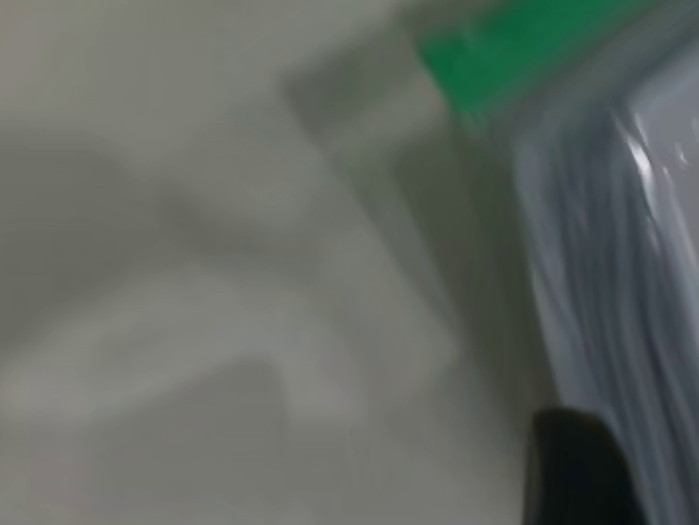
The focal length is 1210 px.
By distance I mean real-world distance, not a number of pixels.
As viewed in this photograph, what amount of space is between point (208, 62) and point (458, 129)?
1.80 inches

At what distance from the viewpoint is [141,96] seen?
0.183 meters

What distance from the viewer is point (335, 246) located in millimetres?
194

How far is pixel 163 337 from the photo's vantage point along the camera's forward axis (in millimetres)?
181

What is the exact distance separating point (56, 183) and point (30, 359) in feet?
0.084

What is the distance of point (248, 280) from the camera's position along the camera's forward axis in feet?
0.614

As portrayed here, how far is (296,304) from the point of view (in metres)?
0.190

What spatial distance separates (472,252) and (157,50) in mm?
64

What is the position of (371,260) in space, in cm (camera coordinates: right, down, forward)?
(0.4, 0.0, 19.6)

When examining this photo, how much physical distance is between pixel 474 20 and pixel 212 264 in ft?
0.214

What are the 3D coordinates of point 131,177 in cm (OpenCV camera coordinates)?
(-3.3, -1.3, 18.1)

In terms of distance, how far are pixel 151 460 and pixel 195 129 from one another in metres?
0.050

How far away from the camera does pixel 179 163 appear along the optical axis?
18.4 centimetres

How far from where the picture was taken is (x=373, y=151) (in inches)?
7.82

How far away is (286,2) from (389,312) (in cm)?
5.3

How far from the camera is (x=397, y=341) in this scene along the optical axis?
0.197 metres

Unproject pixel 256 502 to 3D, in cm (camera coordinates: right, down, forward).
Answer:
(-1.4, 3.6, 18.5)

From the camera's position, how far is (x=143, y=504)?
178mm
